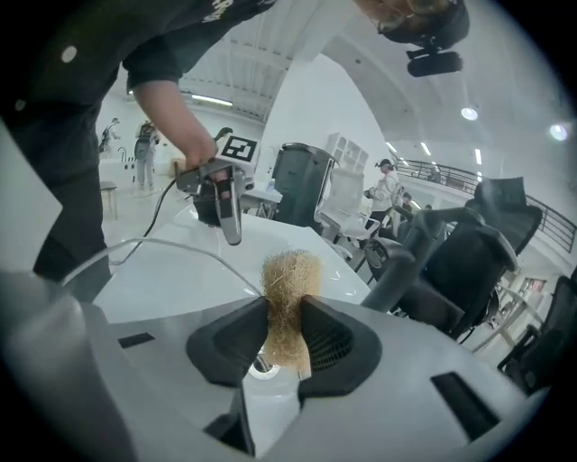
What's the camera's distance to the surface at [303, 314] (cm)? 9.7 cm from the camera.
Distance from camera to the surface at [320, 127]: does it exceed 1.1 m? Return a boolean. True
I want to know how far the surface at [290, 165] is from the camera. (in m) It's roughly 1.444 m from the lens.
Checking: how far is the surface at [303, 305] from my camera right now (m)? The camera is 0.097 m from the surface at [303, 305].
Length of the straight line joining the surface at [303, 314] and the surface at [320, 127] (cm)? Estimated: 299.2 cm.
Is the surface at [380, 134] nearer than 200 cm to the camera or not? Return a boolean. False
